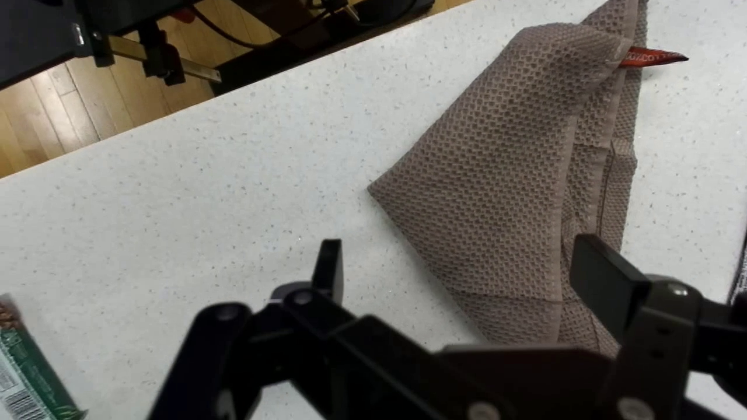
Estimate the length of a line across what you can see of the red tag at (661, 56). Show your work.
Real size ≈ 4.4 cm
Edges: (625, 56), (686, 56)
Apparent size = 686 - 625 = 61 px
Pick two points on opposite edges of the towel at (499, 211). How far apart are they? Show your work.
Real size ≈ 23.9 cm
Edges: (484, 336), (521, 29)
Apparent size = √((521 - 484)² + (336 - 29)²) = 309 px
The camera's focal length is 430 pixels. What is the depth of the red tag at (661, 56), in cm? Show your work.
Distance from the camera = focal length · real size / apparent size = 430 · 4.4 / 61 = 31.0 cm
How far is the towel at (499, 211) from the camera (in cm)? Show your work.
Distance from the camera = focal length · real size / apparent size = 430 · 23.9 / 309 = 33.3 cm
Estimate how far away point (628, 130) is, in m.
0.315
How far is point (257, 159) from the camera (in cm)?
34.3
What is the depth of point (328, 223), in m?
0.349
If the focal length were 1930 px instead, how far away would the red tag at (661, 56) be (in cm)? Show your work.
Distance from the camera = focal length · real size / apparent size = 1930 · 4.4 / 61 = 139.2 cm
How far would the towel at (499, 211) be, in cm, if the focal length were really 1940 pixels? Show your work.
Distance from the camera = focal length · real size / apparent size = 1940 · 23.9 / 309 = 150.1 cm
